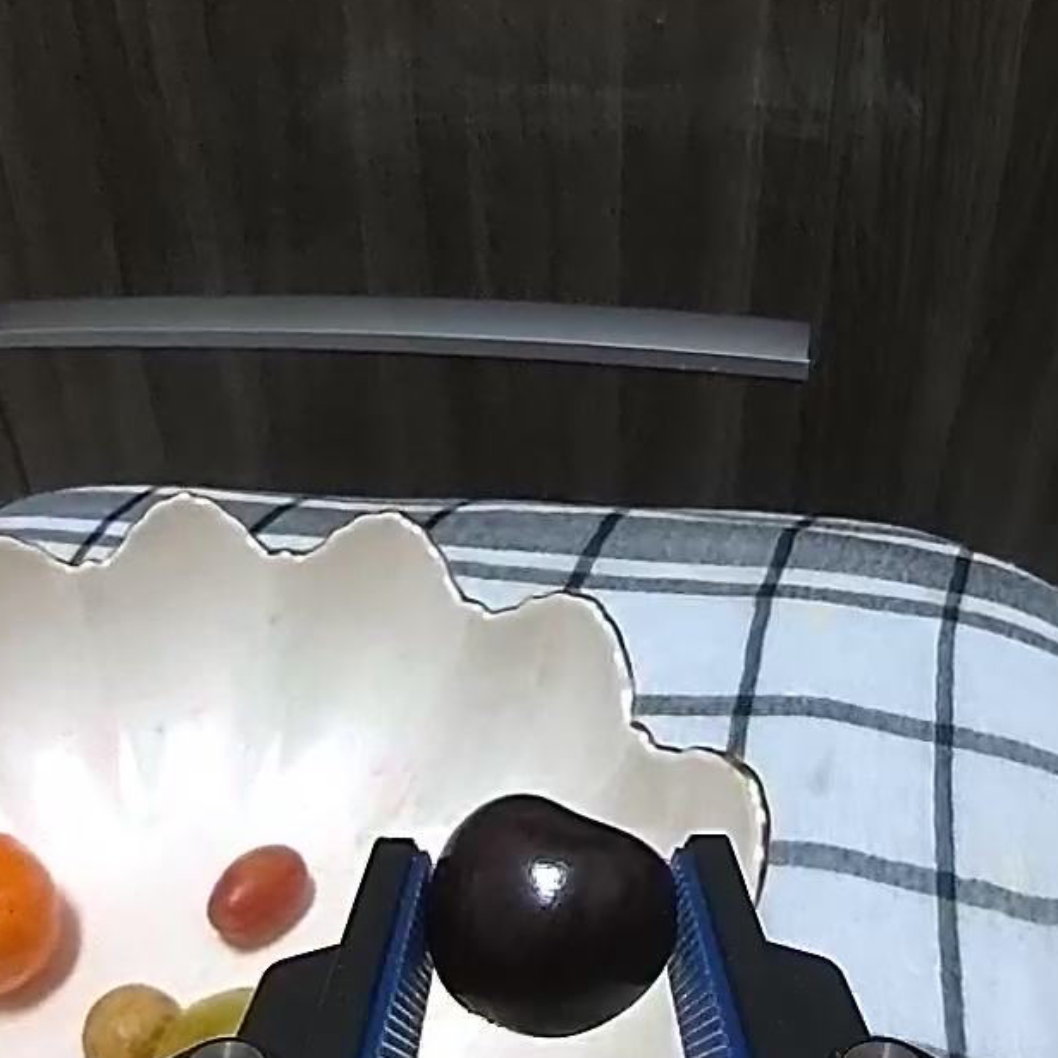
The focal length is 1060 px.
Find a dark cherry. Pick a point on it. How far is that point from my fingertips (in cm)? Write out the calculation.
Where the fingertips would meet: pixel (560, 878), depth ≈ 12.9 cm
Dark cherry: pixel (547, 905), depth ≈ 10.8 cm
Ahead = object depth - fingertip depth = 10.8 - 12.9 = -2.1 cm
Right of the fingertips ≈ -0.1 cm
Down from the fingertips ≈ -0.3 cm
Total distance = √(ahead² + right² + down²) = √((-2.1)² + (-0.1)² + (-0.3)²) = 2.1 cm
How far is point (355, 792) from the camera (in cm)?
28.2
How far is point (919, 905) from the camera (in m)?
0.263
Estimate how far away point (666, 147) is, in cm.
55.4
